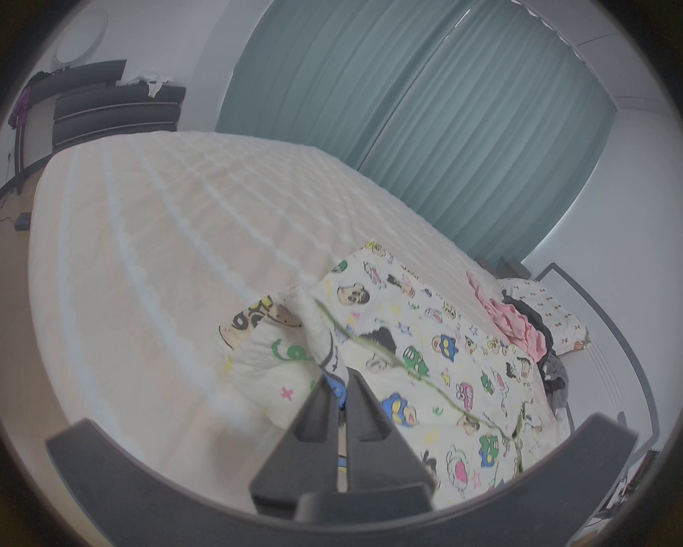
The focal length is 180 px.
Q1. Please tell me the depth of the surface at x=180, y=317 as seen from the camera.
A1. The depth of the surface at x=180, y=317 is 11.9 cm.

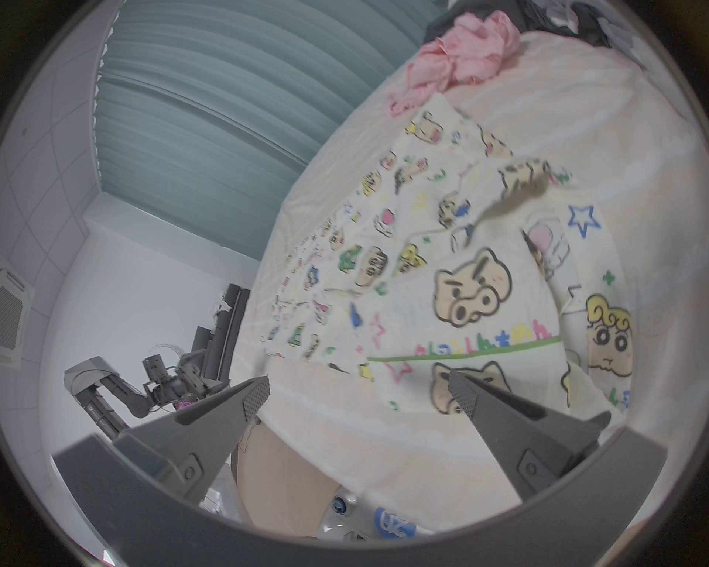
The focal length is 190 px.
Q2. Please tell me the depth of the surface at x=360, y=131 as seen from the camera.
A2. The depth of the surface at x=360, y=131 is 55.3 cm.

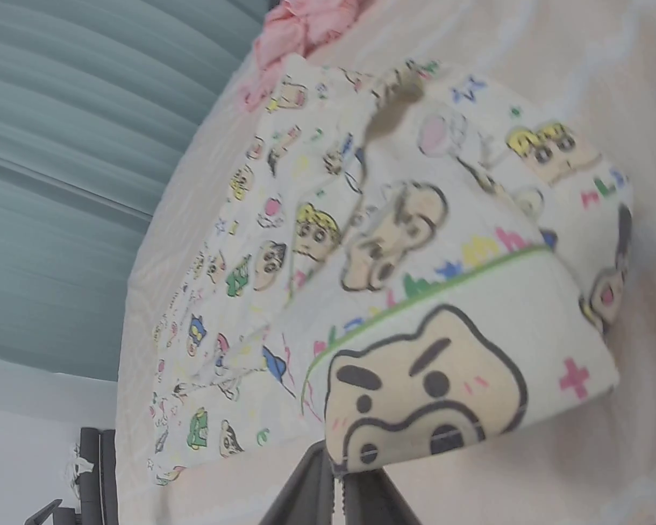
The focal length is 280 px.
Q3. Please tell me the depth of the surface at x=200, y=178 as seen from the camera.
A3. The depth of the surface at x=200, y=178 is 65.7 cm.

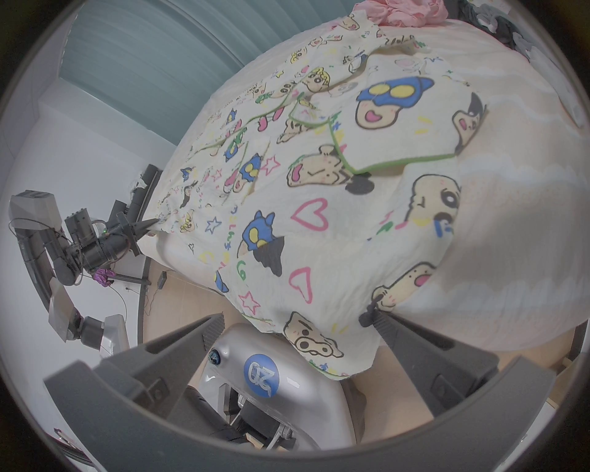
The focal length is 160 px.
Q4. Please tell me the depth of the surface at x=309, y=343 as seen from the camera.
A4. The depth of the surface at x=309, y=343 is 10.8 cm.

